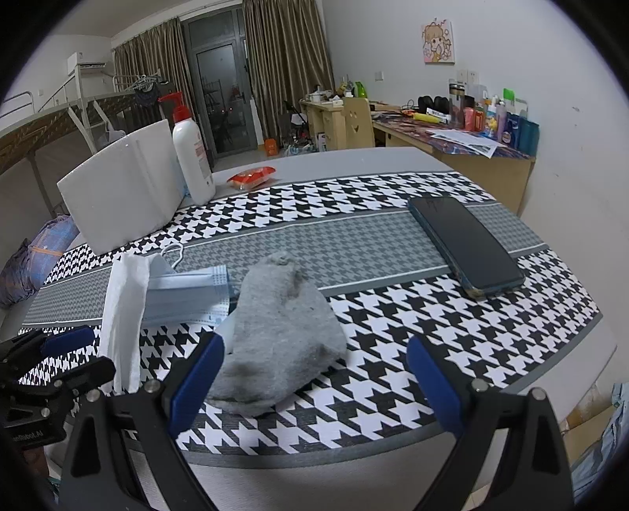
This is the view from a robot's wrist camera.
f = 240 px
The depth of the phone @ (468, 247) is 20 cm.
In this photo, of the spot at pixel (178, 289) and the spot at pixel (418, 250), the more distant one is the spot at pixel (418, 250).
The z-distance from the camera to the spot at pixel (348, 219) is 28 cm.
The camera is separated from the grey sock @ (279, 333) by 15 cm.
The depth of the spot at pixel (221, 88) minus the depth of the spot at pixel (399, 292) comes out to 255 cm.
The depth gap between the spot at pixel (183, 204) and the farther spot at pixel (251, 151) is 309 cm.
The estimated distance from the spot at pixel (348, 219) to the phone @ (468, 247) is 14 cm.
